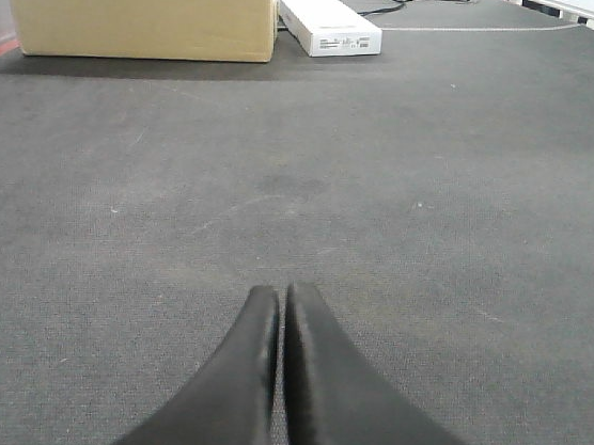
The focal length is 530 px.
(1) Estimate depth: the surface at (390, 392). Report lengths in cm. Roughly is fine.
Solution: Somewhere near 8 centimetres.
(2) depth of the surface at (35, 439)
Report lengths in cm. Roughly is fine.
Solution: The camera is 28 centimetres from the surface at (35, 439).
(3) The surface at (77, 383) vs the surface at (404, 155): is the first one nearer the camera?
Solution: Yes.
(4) What is the direct line distance between the surface at (478, 359) and the surface at (35, 439)? Report lengths in cm. Roughly is fine.
Solution: About 25 centimetres, straight-line.
(5) What's the distance from my viewpoint to the surface at (478, 359)? Report lengths in cm. Roughly is fine.
Solution: I'd say 33 centimetres.
